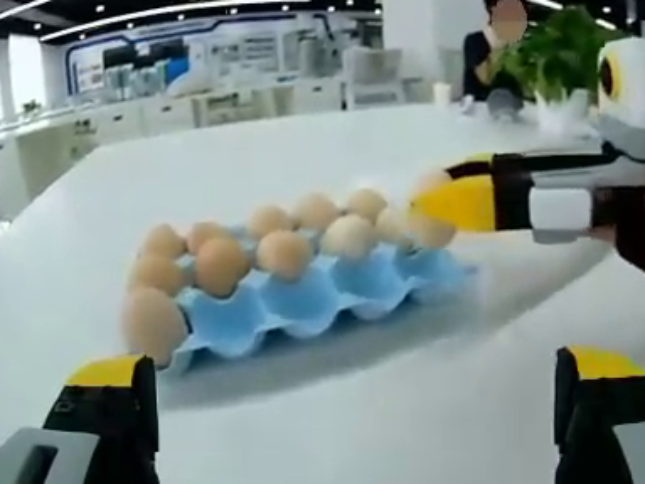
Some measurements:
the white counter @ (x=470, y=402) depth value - 176 mm
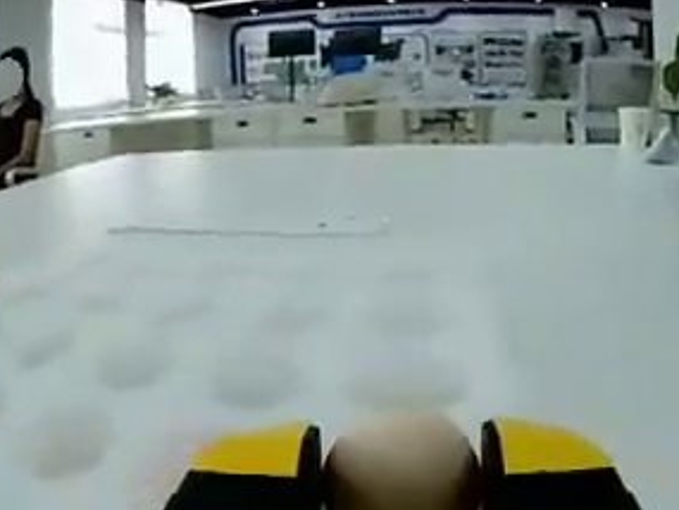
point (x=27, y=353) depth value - 191 mm
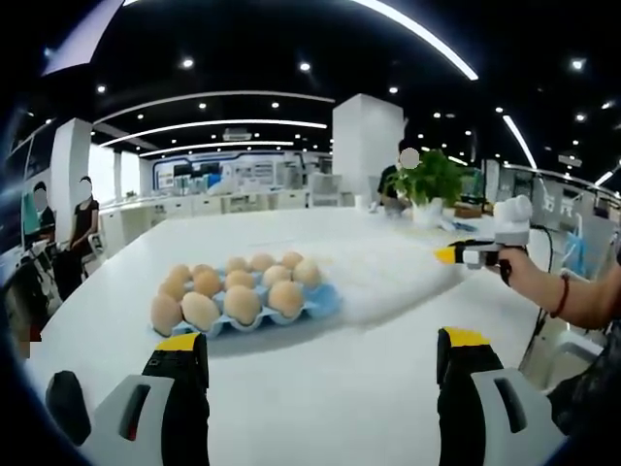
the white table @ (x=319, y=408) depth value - 126 mm
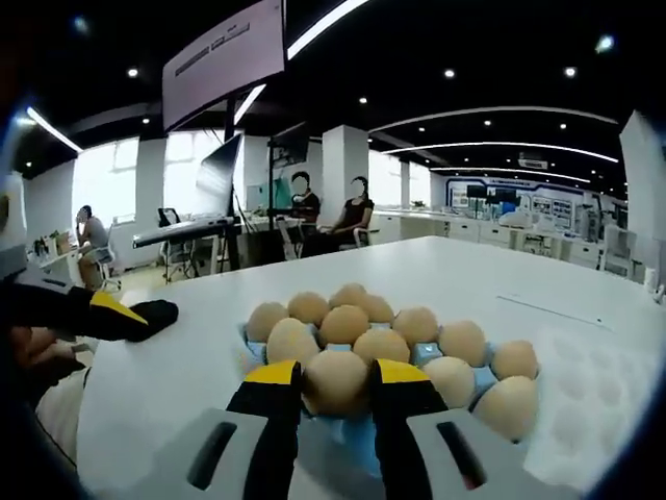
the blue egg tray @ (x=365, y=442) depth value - 84 mm
